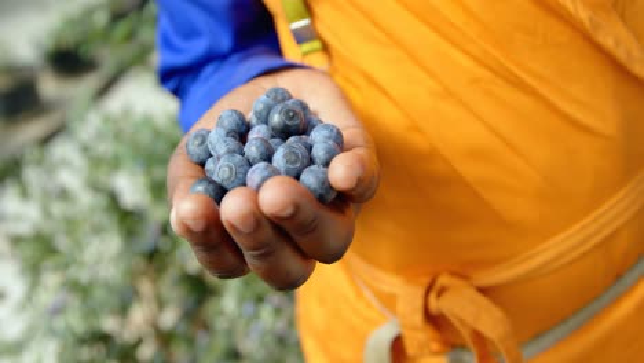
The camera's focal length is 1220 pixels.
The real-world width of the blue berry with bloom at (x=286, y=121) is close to sixteen millimetres.
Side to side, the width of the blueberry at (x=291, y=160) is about fifteen millimetres.
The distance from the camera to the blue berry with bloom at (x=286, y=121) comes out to five hundred seven millimetres.
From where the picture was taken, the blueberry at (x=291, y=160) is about four hundred ninety-two millimetres away.
